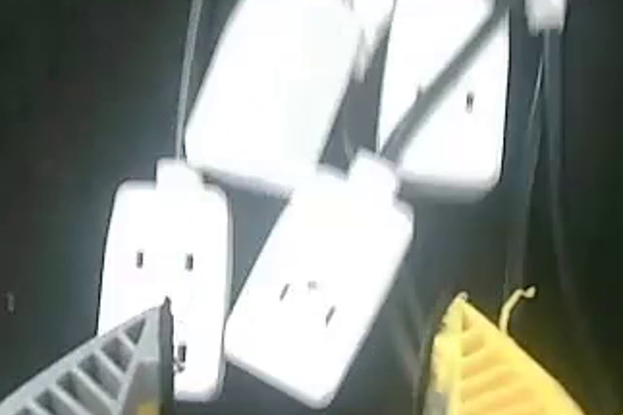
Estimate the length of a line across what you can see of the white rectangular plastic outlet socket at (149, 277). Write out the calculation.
Real size ≈ 3.3 cm
Opposite edges: (104, 273), (230, 285)
Apparent size = √((230 − 104)² + (285 − 273)²) = 127 px
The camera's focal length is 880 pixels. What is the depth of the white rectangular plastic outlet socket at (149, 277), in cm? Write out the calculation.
Depth = focal length × real size / apparent size = 880 × 3.3 / 127 = 22.9 cm
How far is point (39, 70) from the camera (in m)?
0.248
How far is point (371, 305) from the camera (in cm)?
22.1
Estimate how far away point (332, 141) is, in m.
0.227
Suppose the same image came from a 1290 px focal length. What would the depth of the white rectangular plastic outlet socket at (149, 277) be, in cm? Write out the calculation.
Depth = focal length × real size / apparent size = 1290 × 3.3 / 127 = 33.5 cm
